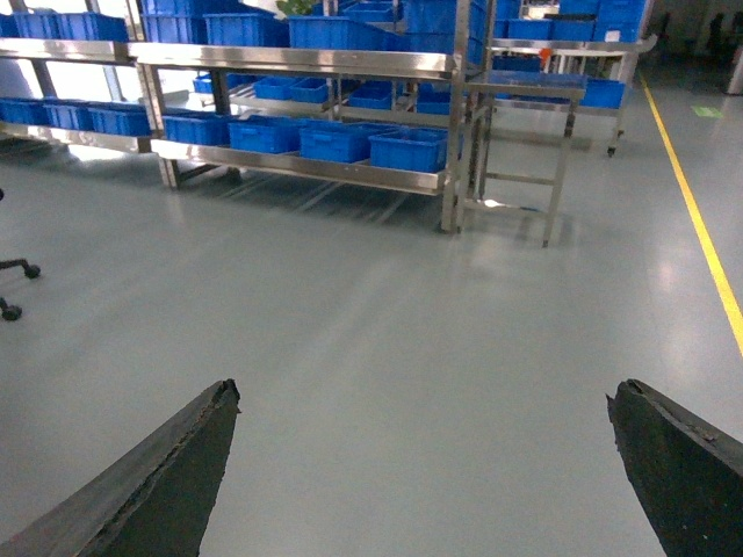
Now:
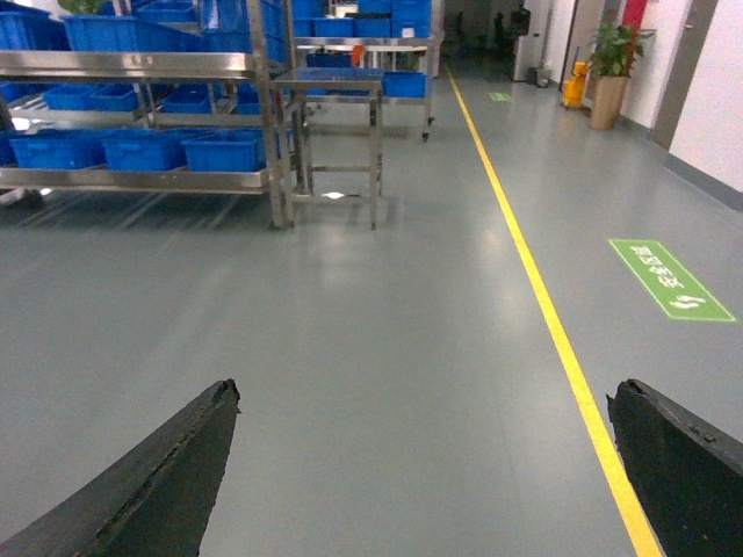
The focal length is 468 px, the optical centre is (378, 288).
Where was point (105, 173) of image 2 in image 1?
[293, 159]
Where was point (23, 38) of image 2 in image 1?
[255, 36]
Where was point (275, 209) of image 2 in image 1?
[446, 212]
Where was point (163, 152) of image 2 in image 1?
[349, 145]
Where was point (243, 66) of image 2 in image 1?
[441, 67]
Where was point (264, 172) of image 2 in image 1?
[441, 174]
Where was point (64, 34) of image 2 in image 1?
[287, 32]
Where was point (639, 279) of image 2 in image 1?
out of view
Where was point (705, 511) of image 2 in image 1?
on the gripper
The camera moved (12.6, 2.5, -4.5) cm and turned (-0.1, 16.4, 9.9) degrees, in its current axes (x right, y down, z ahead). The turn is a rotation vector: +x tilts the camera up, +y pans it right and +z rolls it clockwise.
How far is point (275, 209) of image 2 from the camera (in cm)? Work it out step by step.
Match in image 1: (446, 212)
Lens distortion: small
Without the rotation = (446, 212) rotated by (0.1, -16.4, -9.9) degrees = (297, 212)
Parallax in x = 297 − 275 = 22 px
Pixels from centre = 297 − 378 = -81 px
Depth = (focal length × move right − pixels from centre × move ahead) ÷ parallax = (468 × 12.6 − (-81) × (-4.5)) ÷ 22 = (5896.8 − 364.5) ÷ 22 = 5532.3 ÷ 22 = 251.5 cm
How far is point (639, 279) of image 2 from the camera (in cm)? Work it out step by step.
Match in image 1: out of view, so can't triangulate
Estimated depth ≈ 217.2 cm
